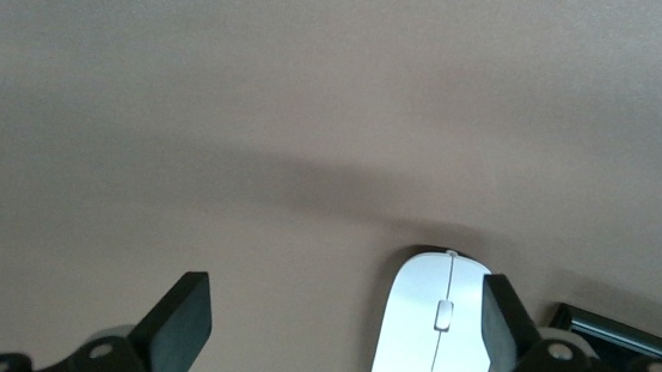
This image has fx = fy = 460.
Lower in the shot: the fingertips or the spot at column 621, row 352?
The spot at column 621, row 352.
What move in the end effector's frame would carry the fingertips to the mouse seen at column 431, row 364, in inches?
Right: 1.5 inches; down: 2.3 inches; forward: 2.3 inches.
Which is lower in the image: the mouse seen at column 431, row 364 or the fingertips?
The mouse seen at column 431, row 364.
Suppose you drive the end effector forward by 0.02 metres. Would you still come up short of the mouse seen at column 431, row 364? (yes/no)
Yes.
